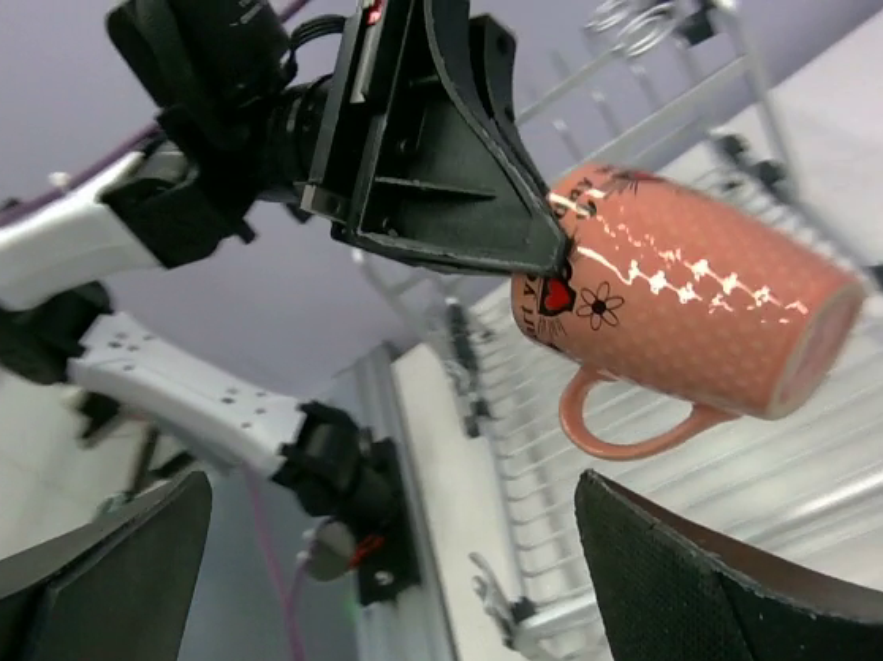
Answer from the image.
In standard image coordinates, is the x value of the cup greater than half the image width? Yes.
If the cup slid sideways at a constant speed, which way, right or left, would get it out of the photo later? Left.
